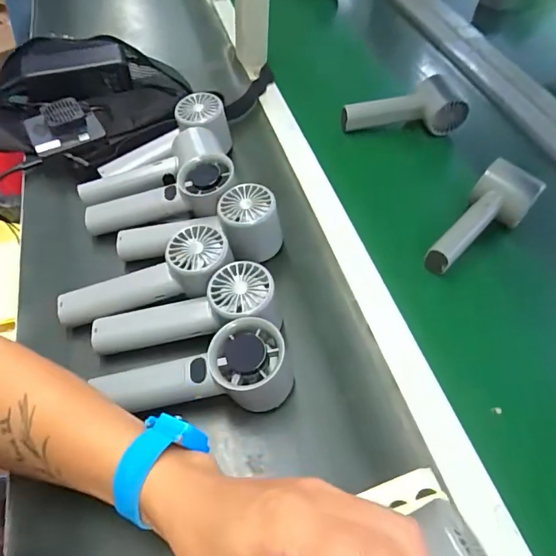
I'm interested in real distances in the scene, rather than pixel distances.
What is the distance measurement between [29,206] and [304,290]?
0.335m

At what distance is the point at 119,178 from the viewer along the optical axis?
464mm

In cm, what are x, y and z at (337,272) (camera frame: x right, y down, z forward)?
(5.8, -0.6, 42.4)

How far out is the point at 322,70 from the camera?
0.865m

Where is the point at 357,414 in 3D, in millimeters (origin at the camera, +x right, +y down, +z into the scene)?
(63, 108, 347)

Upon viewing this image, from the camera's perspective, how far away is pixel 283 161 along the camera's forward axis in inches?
20.56

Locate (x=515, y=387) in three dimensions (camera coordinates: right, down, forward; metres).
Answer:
(0.421, 0.194, 0.775)

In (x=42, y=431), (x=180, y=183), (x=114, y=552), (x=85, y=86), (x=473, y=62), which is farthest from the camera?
(x=473, y=62)

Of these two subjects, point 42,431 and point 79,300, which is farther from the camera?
point 79,300

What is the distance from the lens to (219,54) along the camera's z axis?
26.92 inches

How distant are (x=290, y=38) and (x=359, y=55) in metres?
0.142

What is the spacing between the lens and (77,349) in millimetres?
394

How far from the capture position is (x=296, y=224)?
472 millimetres

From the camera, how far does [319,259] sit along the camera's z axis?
437 mm

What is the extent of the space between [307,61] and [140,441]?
2.719 ft

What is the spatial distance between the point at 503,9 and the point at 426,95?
1.981 feet

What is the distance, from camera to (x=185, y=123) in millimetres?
485

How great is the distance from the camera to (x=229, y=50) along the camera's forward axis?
689mm

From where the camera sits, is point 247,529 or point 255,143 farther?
point 255,143

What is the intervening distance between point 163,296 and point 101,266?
0.349 feet

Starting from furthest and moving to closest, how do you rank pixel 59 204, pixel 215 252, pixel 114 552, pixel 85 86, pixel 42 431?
pixel 85 86 > pixel 59 204 > pixel 215 252 > pixel 114 552 > pixel 42 431

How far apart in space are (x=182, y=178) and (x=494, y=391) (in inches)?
26.53

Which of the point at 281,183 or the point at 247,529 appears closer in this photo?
the point at 247,529
